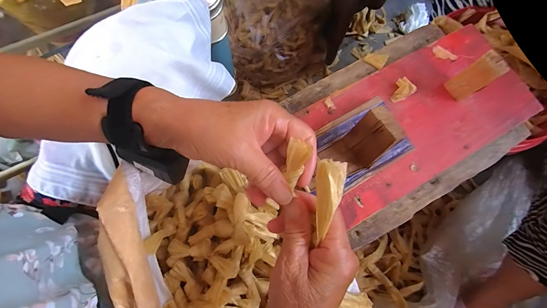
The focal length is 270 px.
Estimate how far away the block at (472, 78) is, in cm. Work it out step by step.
Opposite edges: (451, 95), (502, 57)
True span ≈ 8.4 cm
Span in the image = √((502 - 451)² + (95 - 57)²) = 64 px
Distance from the camera = focal length × true span / span in the image = 270 × 8.4 / 64 = 35.4 cm
